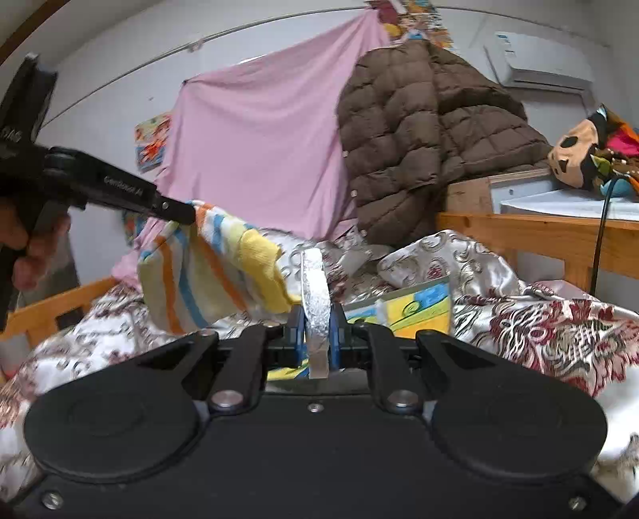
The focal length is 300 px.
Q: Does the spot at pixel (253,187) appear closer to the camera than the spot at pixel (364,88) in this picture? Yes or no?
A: No
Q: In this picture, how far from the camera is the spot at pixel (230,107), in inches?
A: Approximately 46.4 inches
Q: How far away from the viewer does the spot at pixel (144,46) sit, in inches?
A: Approximately 47.5 inches
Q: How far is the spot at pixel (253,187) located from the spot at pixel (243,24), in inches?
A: Approximately 40.9 inches
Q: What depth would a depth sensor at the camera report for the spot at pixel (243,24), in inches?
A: Approximately 47.8 inches
